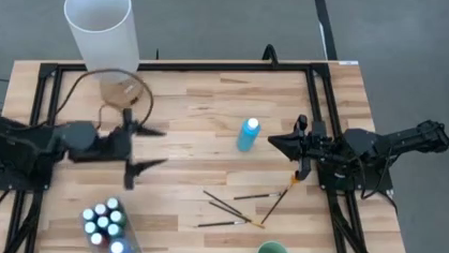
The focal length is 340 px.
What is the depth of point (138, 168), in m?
0.74
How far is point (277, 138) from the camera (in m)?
0.86
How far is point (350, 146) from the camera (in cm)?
76.9
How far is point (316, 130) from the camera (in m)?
0.80
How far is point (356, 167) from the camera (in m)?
0.89
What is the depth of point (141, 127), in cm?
77.6
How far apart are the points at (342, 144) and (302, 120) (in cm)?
12.1
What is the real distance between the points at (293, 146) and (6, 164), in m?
0.74
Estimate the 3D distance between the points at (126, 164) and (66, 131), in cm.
15.8
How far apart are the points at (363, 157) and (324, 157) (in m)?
0.09
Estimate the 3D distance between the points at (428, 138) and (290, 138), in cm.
34.9
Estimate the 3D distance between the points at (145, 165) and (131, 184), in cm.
5.5
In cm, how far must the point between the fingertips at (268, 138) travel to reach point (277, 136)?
2.2
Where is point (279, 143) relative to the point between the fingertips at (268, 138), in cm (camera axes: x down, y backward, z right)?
1.0, 1.4, 2.3
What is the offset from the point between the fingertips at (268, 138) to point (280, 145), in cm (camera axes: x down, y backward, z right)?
1.5, 1.1, 2.7
